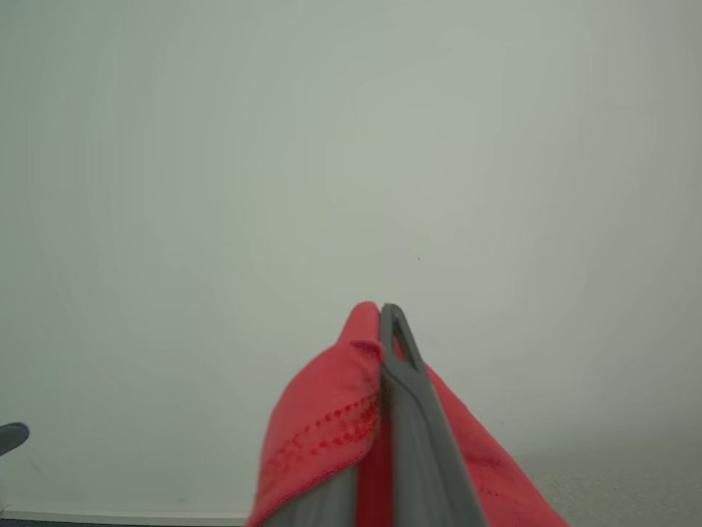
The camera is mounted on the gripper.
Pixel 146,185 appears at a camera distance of 713 millimetres.
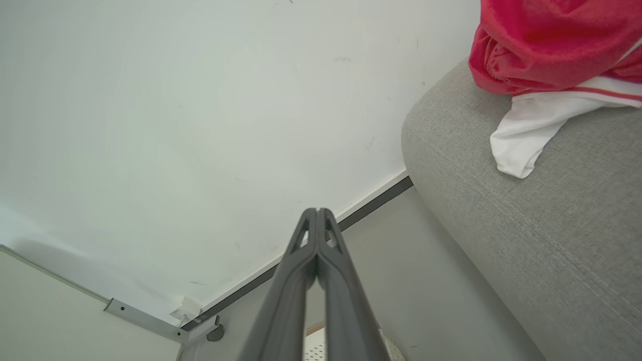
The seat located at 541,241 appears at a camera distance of 186 millimetres.
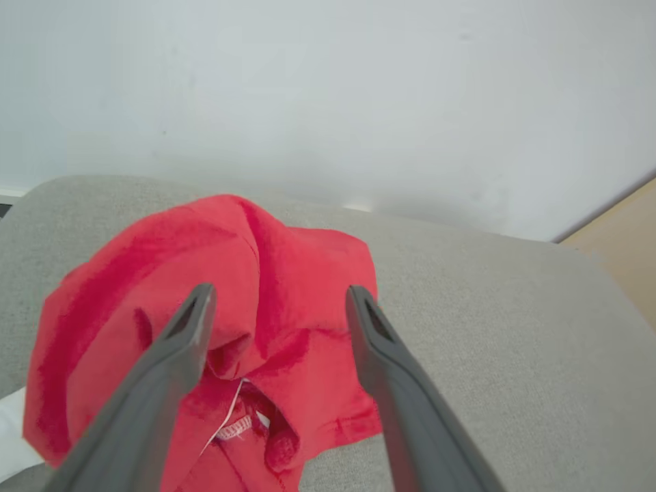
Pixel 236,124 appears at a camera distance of 512 millimetres.
